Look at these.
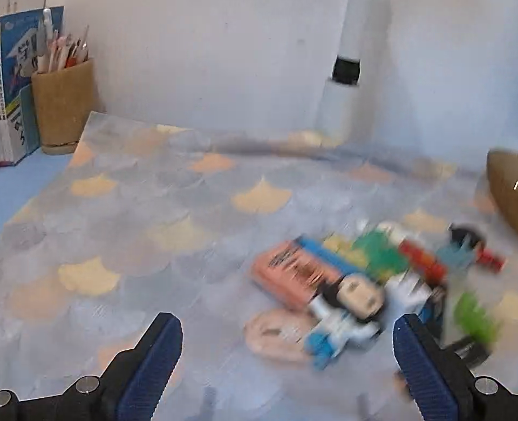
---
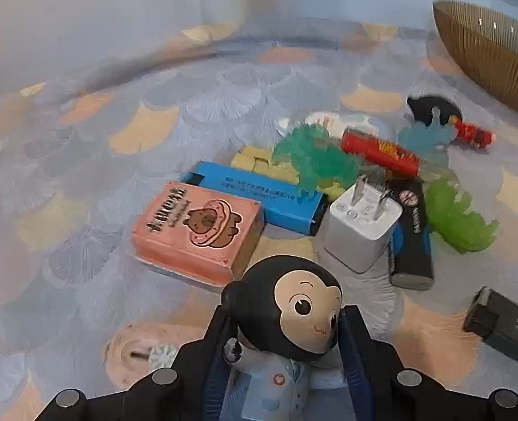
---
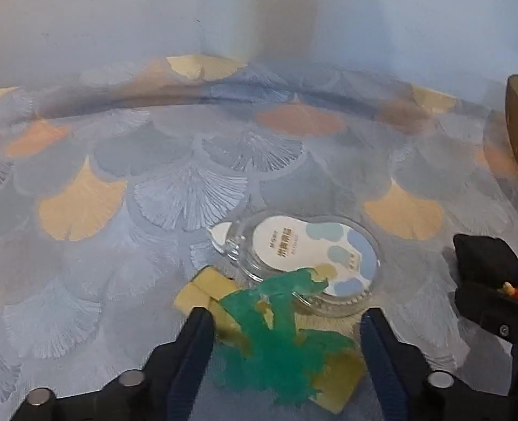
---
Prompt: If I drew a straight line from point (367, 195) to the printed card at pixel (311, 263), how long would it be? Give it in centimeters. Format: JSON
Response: {"estimate_cm": 7.6}

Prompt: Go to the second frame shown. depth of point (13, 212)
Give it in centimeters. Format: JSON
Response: {"estimate_cm": 19.4}

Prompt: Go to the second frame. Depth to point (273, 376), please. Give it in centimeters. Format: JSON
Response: {"estimate_cm": 9.9}

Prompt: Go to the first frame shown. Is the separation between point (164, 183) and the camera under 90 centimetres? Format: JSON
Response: {"estimate": true}

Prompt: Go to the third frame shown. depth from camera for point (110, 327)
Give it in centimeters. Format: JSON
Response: {"estimate_cm": 12.4}

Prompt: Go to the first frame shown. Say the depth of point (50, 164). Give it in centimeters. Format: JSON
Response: {"estimate_cm": 38.3}

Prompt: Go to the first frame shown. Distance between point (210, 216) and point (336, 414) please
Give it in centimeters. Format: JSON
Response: {"estimate_cm": 20.7}

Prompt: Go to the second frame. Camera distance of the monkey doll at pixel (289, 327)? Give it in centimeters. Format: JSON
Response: {"estimate_cm": 9.9}

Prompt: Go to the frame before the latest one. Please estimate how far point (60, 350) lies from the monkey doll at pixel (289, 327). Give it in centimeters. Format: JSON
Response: {"estimate_cm": 11.6}

